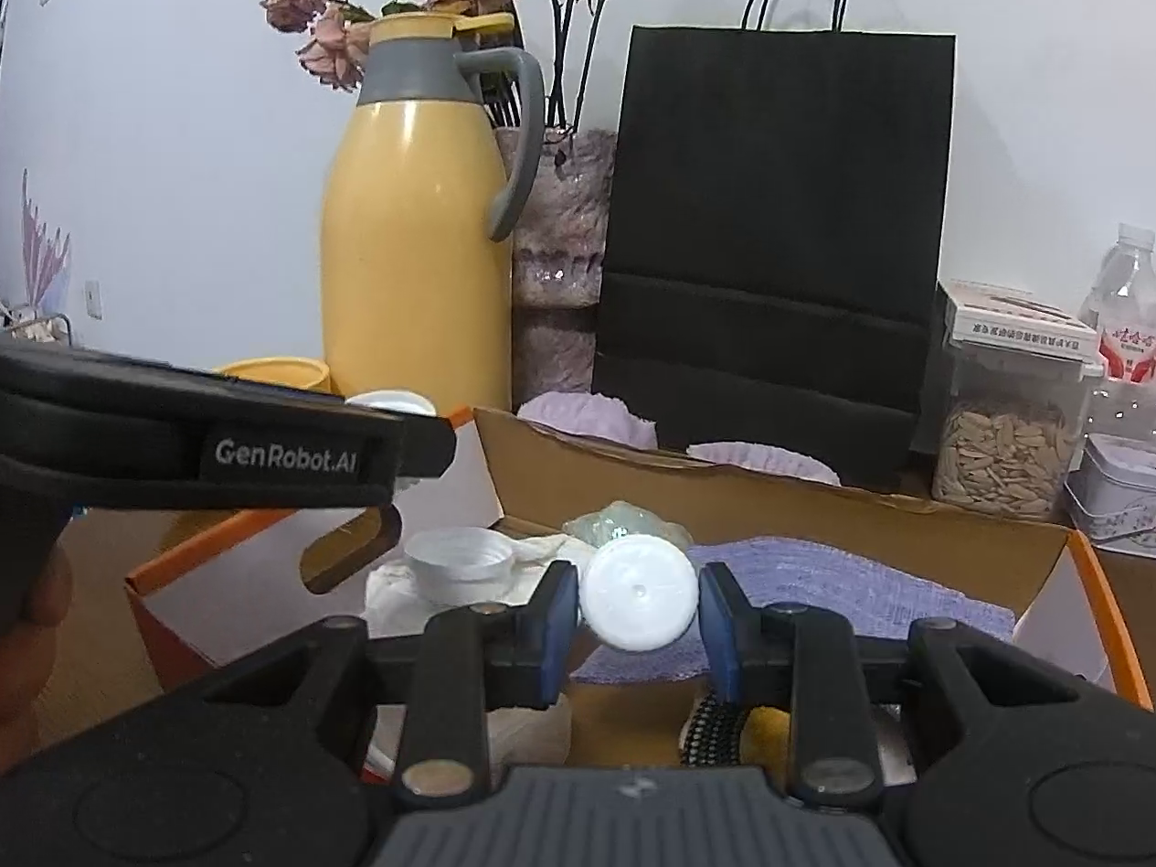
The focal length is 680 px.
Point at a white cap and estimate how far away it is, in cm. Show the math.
Pixel: (641, 586)
Opposite edges: (639, 535), (639, 651)
Size in the image = 651 - 535 = 116 px
Physical size ≈ 2.3 cm
Depth = focal length × physical size / size in the image = 680 × 2.3 / 116 = 13.5 cm
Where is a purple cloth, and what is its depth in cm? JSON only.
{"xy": [879, 599], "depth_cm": 21.8}
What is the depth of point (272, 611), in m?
0.241
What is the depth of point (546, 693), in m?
0.091
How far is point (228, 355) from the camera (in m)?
0.952
